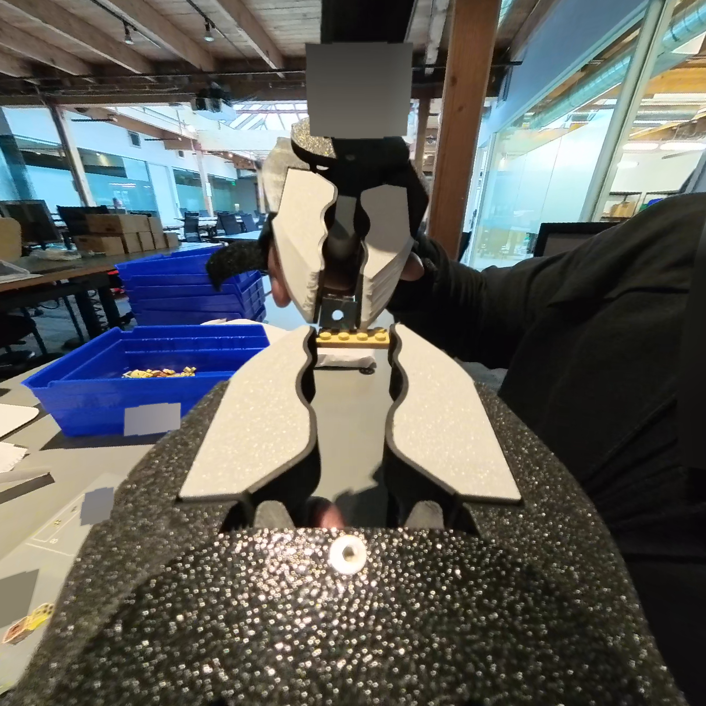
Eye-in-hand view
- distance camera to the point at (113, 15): 4.006 metres
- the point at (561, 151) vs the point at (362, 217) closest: the point at (362, 217)
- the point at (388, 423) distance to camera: 0.078 metres
